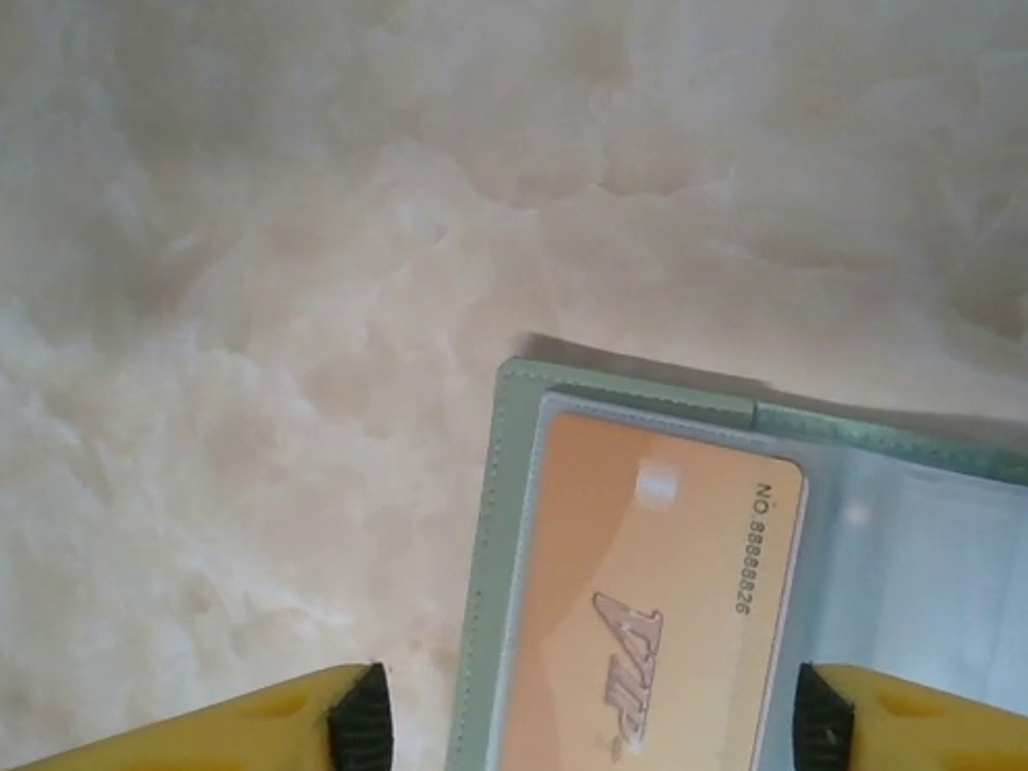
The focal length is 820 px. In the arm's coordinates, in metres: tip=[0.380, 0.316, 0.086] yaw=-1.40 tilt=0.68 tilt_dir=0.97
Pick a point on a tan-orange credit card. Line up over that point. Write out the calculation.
Tan-orange credit card: pixel (641, 647)
Where the gripper would land: (770, 587)
Offset right in the image ≈ -0.026 m
Offset up in the image ≈ -0.015 m
Image right, in the arm's axes = (cos(yaw), sin(yaw)) = (cos(-1.40), sin(-1.40)) = (0.170, -0.985)
Image up, in the arm's axes = (-sin(yaw), cos(yaw)) = (0.985, 0.170)
Move = offset right × image right + offset up × image up = -0.026 × (0.170, -0.985) + (-0.015) × (0.985, 0.170) = (-0.019, 0.023) m
New position = tip + move = (0.380, 0.316) + (-0.019, 0.023) = (0.361, 0.339) m
Distance to move = √((-0.019)² + 0.023²) = 0.030 m
Lined up before the move (within 0.02 m)? 0.030 ≥ 0.02, so no
